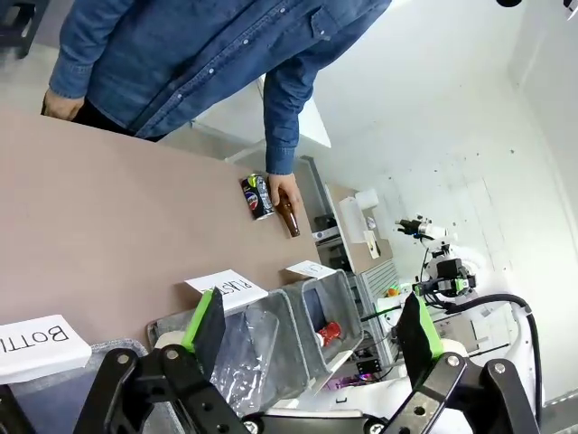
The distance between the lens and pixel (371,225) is 2.40 m.
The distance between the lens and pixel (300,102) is 0.78 m.
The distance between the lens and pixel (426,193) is 3.19 m.
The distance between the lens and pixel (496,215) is 2.84 m.
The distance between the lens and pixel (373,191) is 2.36 m.
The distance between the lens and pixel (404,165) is 3.31 m.
